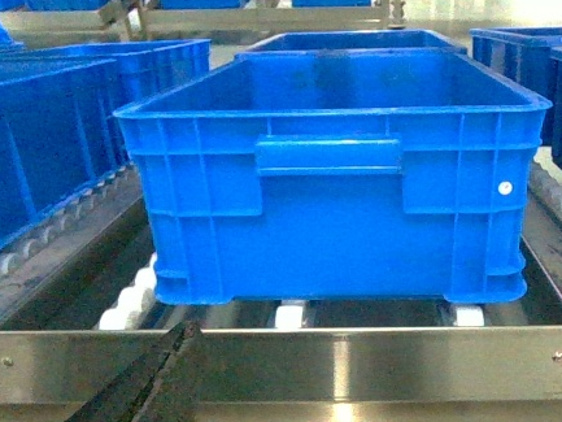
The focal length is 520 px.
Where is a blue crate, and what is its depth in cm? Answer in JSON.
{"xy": [371, 173], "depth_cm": 36.6}
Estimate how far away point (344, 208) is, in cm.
39.6
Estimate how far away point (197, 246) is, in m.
0.413
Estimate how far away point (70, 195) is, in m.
0.680
